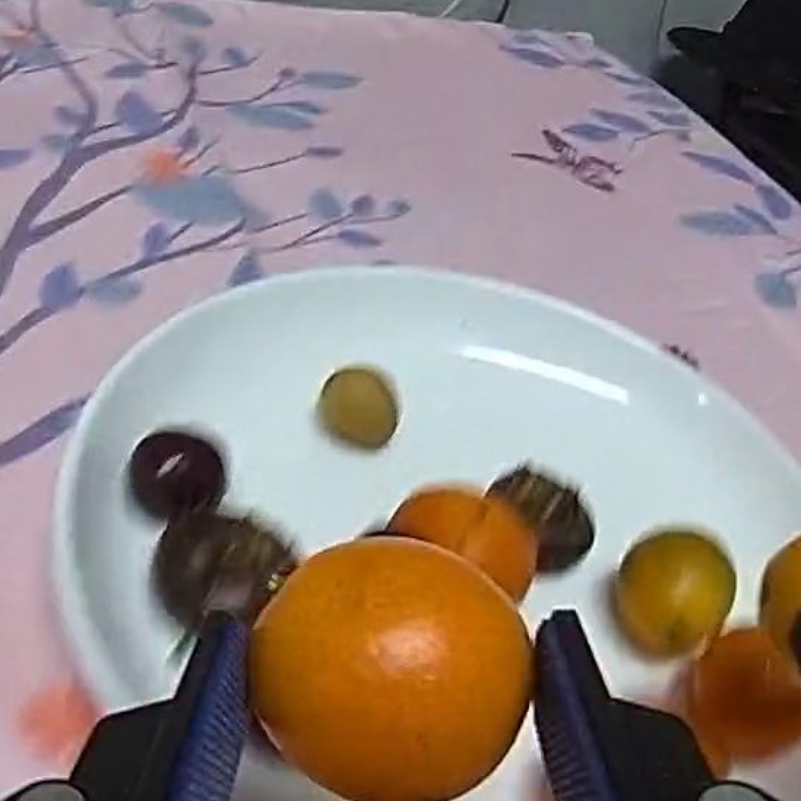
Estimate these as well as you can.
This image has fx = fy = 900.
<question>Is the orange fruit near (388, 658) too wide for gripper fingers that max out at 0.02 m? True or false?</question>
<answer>true</answer>
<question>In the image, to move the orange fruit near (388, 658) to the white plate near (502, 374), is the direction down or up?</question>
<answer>up</answer>
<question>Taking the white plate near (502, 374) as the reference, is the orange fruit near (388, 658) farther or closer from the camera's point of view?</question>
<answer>closer</answer>
